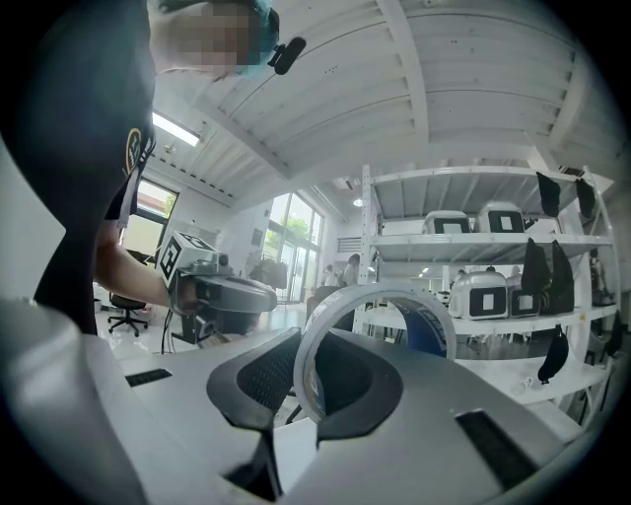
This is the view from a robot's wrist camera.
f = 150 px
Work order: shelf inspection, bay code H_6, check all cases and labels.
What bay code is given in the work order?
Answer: The bay code is H_6.
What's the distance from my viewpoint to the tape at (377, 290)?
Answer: 9 centimetres
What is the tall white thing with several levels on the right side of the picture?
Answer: A white shelving unit.
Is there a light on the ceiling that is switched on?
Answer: Yes, a bright light is on at the upper left.
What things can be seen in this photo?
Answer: There is a person holding a device, a gripper with dark jaws, a pale ring-shaped object, white shelves with cases on them, an office chair and large windows.
